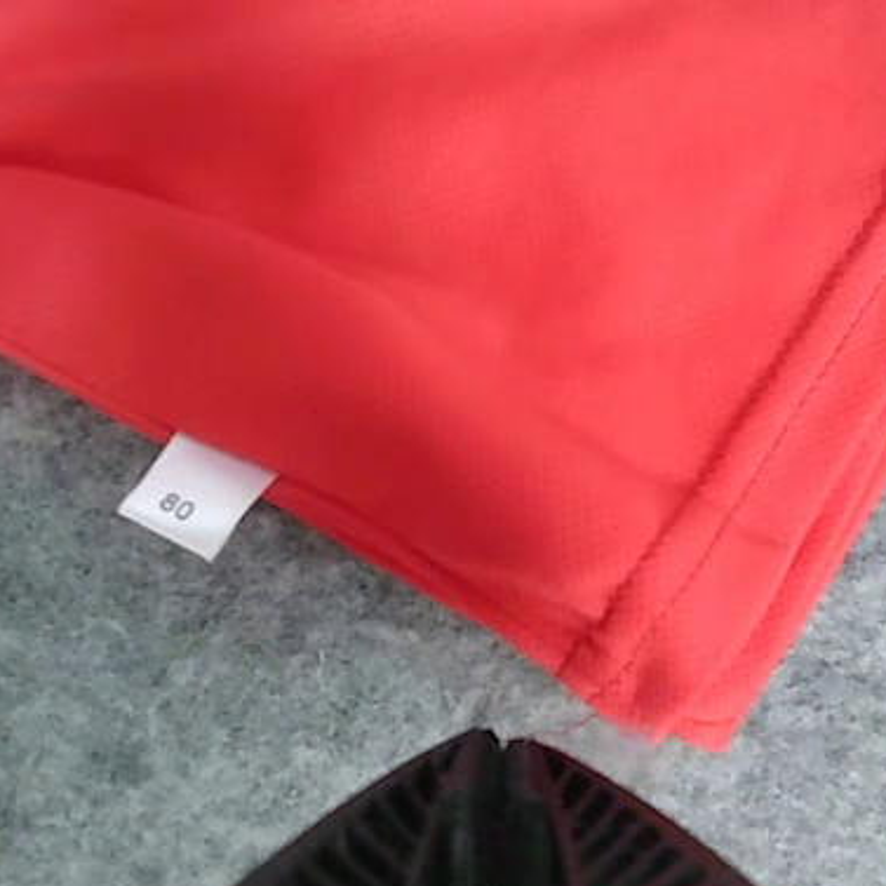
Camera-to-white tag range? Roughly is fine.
~16 cm.
